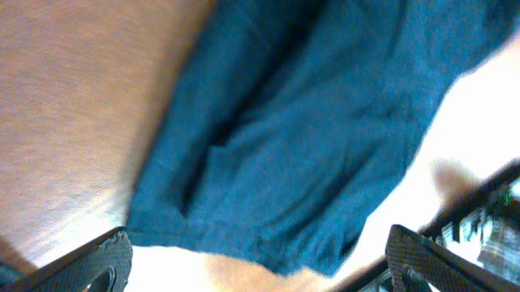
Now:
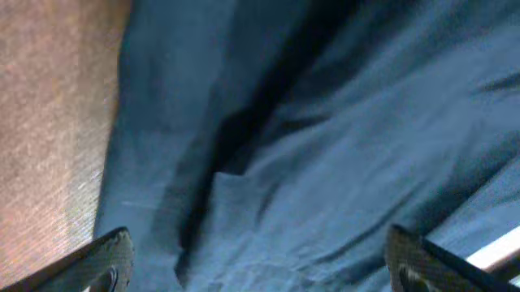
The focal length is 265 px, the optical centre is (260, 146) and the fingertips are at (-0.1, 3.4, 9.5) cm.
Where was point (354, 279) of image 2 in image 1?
[290, 237]
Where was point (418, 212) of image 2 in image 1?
[325, 190]
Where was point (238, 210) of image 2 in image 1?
[220, 172]
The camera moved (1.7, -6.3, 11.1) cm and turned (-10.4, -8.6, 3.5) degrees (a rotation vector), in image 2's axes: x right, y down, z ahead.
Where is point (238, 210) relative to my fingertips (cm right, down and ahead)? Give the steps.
Match in image 1: (220, 172)
Lens distortion: small
Without the rotation = (220, 172) rotated by (10.4, 8.6, -3.5) degrees = (260, 125)
Disparity in y = 125 - 210 = -85 px
Pixels from centre = 125 - 146 = -21 px
Depth = (focal length * move down - pixels from centre * move ahead) / disparity = (265 * (-6.3) - (-21) * 11.1) / (-85) = (-1669.5 - (-233.1)) / (-85) = -1436.4 / (-85) = 16.9 cm
Right of the camera = (x - centre x) * depth / focal length = (238 - 260) * 16.9 / 265 = -1.4 cm
Down from the camera = (y - centre y) * depth / focal length = (210 - 146) * 16.9 / 265 = 4.1 cm
From the fingertips = (right, down, depth) - fingertips = (-1.4, 4.1, 16.9) - (-0.1, 3.4, 9.5) = (-1.3, 0.7, 7.4) cm
Between the fingers? no
